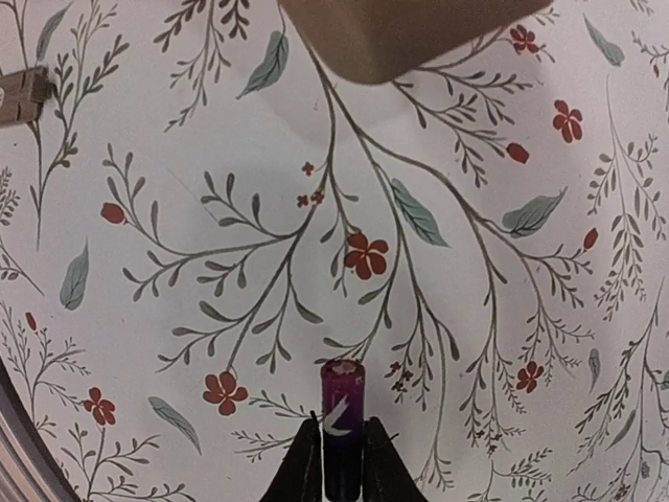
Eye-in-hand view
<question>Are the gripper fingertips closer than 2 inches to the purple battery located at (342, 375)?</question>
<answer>yes</answer>
